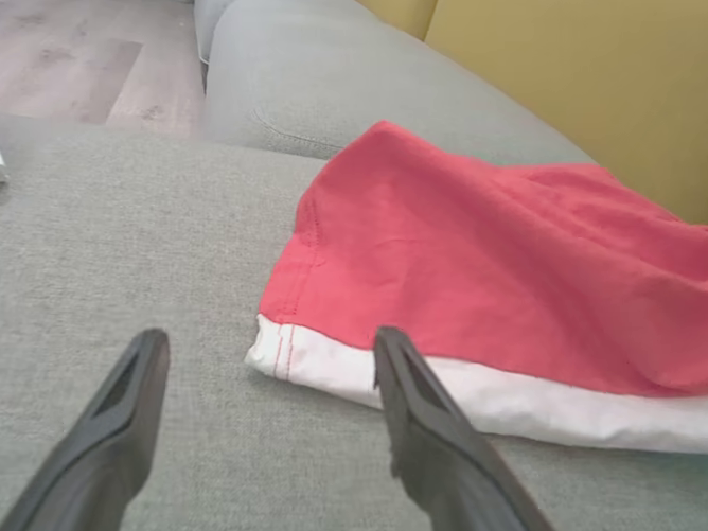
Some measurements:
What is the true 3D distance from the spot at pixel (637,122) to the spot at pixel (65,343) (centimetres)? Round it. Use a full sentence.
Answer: The actual distance between the spot at pixel (637,122) and the spot at pixel (65,343) is close to 90 centimetres.
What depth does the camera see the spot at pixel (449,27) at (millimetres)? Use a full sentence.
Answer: The estimated depth of the spot at pixel (449,27) from the camera is 1503 millimetres.
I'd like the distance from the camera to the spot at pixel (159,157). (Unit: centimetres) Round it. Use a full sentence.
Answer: The spot at pixel (159,157) sits 34 centimetres from the camera.
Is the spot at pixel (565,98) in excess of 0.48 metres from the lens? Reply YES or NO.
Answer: YES
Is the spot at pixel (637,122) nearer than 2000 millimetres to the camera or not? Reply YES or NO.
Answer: YES
